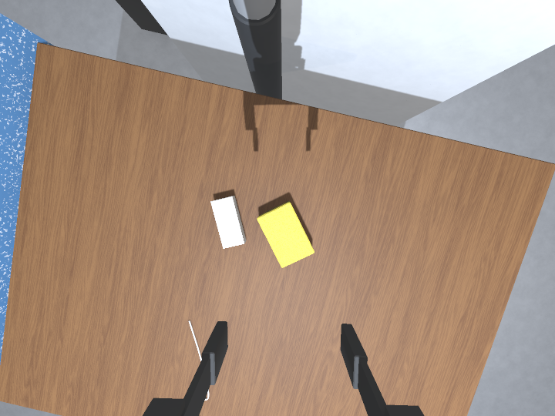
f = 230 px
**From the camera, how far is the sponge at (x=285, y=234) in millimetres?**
423mm

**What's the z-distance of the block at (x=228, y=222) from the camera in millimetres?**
432mm

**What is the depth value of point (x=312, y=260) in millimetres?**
462mm

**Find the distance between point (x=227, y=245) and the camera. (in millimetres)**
437mm

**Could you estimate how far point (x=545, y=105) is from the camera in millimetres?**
1281mm

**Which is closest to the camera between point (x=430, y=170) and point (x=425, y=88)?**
Point (x=430, y=170)

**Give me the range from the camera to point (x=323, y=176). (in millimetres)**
444mm

